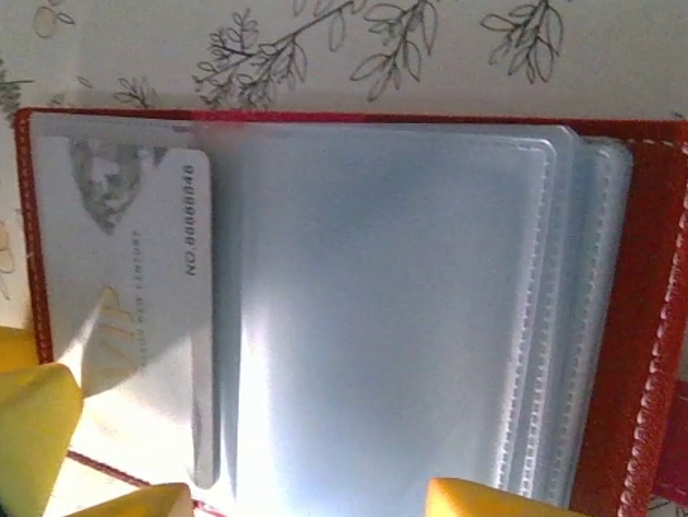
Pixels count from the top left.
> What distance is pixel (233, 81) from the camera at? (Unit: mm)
131 mm
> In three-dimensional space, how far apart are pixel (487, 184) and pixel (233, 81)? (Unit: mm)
64 mm
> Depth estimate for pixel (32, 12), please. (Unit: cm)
15.5 cm
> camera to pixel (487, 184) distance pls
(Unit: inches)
3.9 in
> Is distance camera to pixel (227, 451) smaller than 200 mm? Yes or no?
yes
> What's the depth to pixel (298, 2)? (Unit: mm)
121 mm
